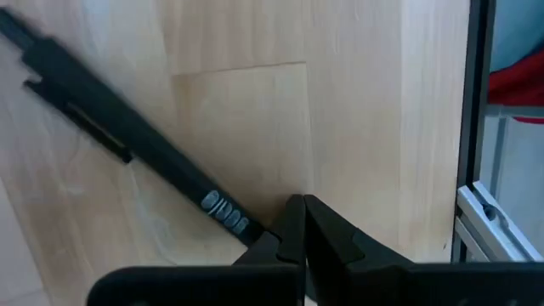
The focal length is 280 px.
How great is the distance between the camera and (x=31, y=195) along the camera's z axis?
0.071 meters

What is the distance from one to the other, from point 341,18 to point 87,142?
8.5 cm

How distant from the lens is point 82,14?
0.068 metres

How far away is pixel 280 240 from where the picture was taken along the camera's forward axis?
0.068 meters

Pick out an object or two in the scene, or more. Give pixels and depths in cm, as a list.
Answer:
- black pen (127,145): 7.5 cm

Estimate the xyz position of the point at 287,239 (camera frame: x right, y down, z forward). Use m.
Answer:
(0.003, 0.021, 0.069)

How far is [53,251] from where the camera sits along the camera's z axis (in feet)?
0.251

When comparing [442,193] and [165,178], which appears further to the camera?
[442,193]

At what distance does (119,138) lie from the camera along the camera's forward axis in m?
0.074

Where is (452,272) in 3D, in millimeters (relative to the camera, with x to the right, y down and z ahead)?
(23, 15, 35)

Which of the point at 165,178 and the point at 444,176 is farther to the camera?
the point at 444,176

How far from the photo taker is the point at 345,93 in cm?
9.8

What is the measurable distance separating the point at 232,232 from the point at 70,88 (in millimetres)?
60

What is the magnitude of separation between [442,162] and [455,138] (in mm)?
13

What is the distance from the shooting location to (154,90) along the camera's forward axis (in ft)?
0.249

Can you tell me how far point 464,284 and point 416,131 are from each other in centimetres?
9.5

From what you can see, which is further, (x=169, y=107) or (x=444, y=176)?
(x=444, y=176)

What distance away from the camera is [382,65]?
0.102m
